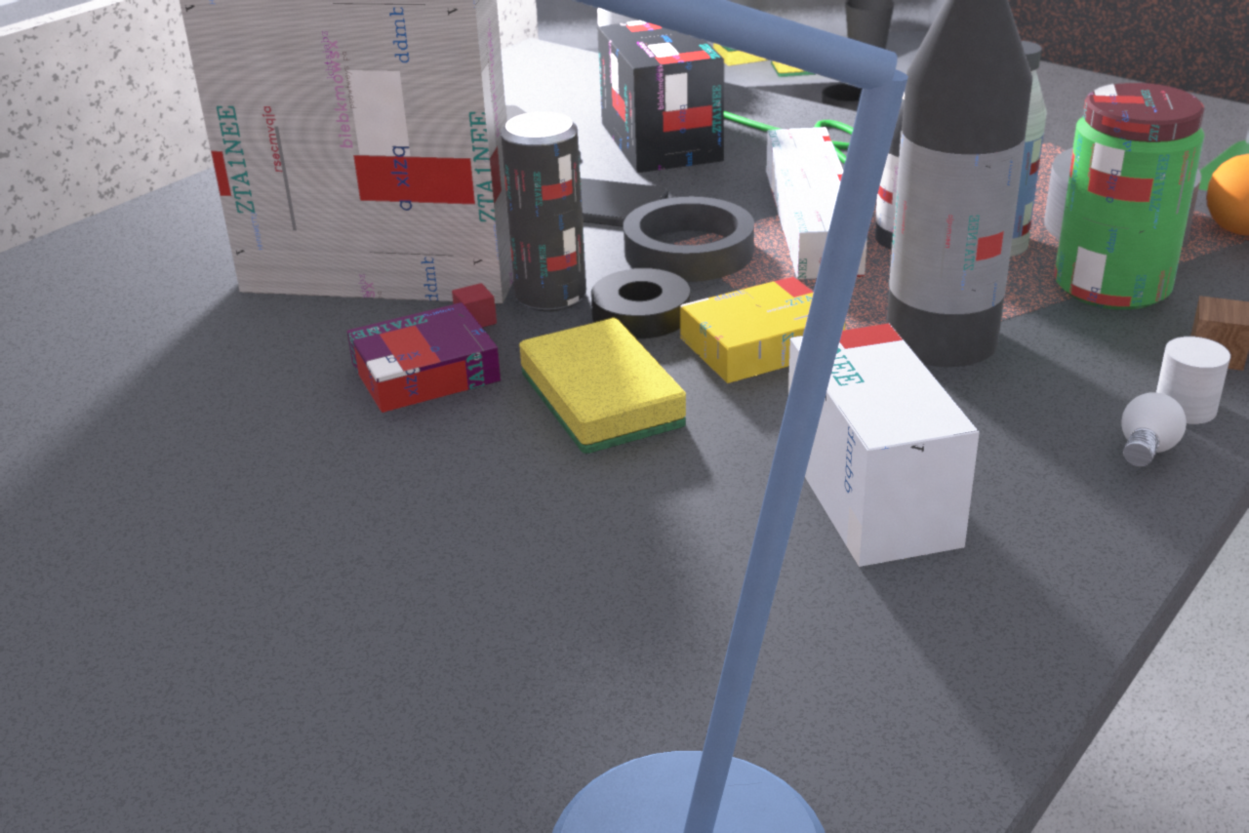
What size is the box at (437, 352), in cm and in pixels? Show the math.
Real size ~ 8.9 cm
Endpoints: (358, 372), (491, 339)
Apparent size = sqrt((491 - 358)**2 + (372 - 339)**2) = 137 px
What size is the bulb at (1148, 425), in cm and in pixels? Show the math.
Real size ~ 3.4 cm
Endpoints: (1131, 401), (1165, 449)
Apparent size = sqrt((1165 - 1131)**2 + (449 - 401)**2) = 59 px
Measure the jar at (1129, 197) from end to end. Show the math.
Real size ~ 15.3 cm
Endpoints: (1113, 308), (1147, 84)
Apparent size = sqrt((1147 - 1113)**2 + (308 - 84)**2) = 227 px
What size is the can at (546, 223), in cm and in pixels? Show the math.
Real size ~ 14.0 cm
Endpoints: (537, 112), (554, 310)
Apparent size = sqrt((554 - 537)**2 + (310 - 112)**2) = 199 px
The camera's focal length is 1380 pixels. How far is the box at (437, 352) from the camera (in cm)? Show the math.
Depth = focal length * real size / apparent size = 1380 * 8.9 / 137 = 89.6 cm
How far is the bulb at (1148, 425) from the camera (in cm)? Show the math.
Depth = focal length * real size / apparent size = 1380 * 3.4 / 59 = 79.5 cm
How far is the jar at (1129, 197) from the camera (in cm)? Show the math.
Depth = focal length * real size / apparent size = 1380 * 15.3 / 227 = 93.0 cm
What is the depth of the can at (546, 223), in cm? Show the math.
Depth = focal length * real size / apparent size = 1380 * 14.0 / 199 = 97.1 cm
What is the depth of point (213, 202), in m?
1.19
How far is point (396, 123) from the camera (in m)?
0.95
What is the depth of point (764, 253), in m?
1.07
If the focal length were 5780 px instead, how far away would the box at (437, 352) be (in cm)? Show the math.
Depth = focal length * real size / apparent size = 5780 * 8.9 / 137 = 375.5 cm
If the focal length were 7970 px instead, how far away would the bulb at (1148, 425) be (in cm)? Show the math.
Depth = focal length * real size / apparent size = 7970 * 3.4 / 59 = 459.3 cm
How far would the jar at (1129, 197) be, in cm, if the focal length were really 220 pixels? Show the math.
Depth = focal length * real size / apparent size = 220 * 15.3 / 227 = 14.8 cm
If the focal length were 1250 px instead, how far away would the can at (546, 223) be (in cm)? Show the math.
Depth = focal length * real size / apparent size = 1250 * 14.0 / 199 = 87.9 cm
